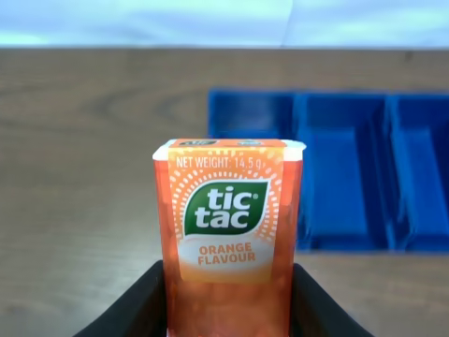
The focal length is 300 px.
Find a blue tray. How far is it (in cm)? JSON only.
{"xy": [340, 98], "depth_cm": 32.9}
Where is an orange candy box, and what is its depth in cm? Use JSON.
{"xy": [228, 233], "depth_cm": 7.9}
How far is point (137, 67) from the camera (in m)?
0.43
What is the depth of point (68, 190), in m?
0.37
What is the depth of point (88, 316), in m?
0.33
